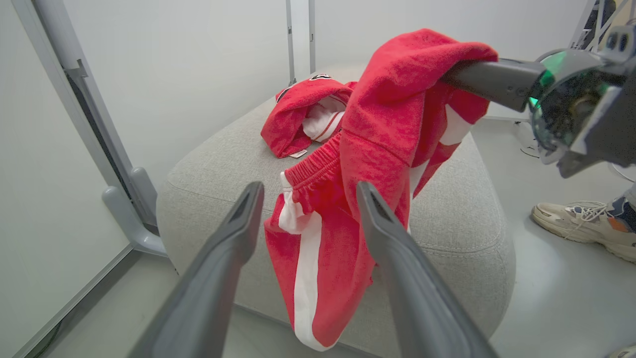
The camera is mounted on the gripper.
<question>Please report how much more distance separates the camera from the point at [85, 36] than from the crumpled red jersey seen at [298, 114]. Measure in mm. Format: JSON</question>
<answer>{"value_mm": 89}</answer>
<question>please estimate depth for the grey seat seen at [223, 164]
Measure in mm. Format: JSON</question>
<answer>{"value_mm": 393}</answer>
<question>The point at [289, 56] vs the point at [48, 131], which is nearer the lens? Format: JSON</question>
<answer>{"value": "point at [48, 131]"}</answer>
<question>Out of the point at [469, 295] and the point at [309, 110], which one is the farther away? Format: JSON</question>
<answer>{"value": "point at [309, 110]"}</answer>
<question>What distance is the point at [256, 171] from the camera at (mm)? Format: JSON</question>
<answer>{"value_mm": 369}</answer>
